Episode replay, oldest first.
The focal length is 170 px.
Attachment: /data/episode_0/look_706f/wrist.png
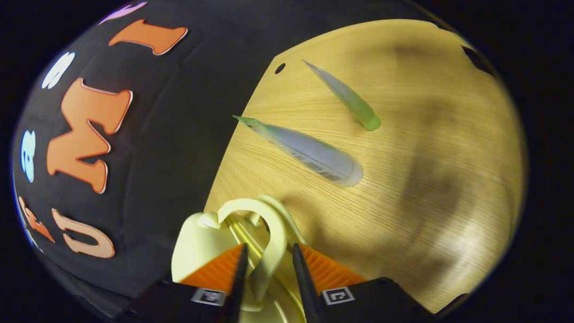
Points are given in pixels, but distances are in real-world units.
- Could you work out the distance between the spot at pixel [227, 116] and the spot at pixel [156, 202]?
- ~46.4 cm
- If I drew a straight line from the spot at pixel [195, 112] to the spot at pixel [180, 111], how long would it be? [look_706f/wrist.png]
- ~5.6 cm
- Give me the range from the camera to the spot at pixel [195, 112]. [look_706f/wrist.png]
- ~53.0 cm
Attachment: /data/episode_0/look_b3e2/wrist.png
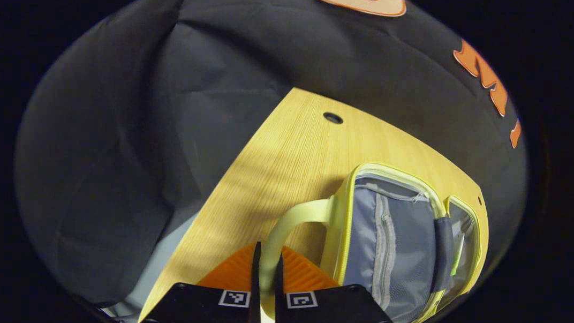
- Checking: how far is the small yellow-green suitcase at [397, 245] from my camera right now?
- ~17.3 cm
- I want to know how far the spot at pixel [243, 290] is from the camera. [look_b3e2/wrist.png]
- ~6.4 cm
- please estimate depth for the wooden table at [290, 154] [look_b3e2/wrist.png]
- ~30.5 cm
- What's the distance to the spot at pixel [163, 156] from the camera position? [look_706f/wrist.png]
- ~48.8 cm
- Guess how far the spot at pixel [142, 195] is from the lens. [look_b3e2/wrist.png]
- ~45.6 cm
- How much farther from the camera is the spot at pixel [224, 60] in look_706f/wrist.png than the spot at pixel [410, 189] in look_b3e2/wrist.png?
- 27.7 cm
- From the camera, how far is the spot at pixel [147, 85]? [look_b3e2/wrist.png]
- ~32.1 cm
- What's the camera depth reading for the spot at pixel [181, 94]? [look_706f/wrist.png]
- ~47.8 cm
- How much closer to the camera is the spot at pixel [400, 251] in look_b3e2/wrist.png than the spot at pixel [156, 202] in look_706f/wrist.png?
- 32.4 cm
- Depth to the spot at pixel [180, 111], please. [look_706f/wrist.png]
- ~49.4 cm
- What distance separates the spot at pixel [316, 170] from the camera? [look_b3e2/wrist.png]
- ~29.2 cm
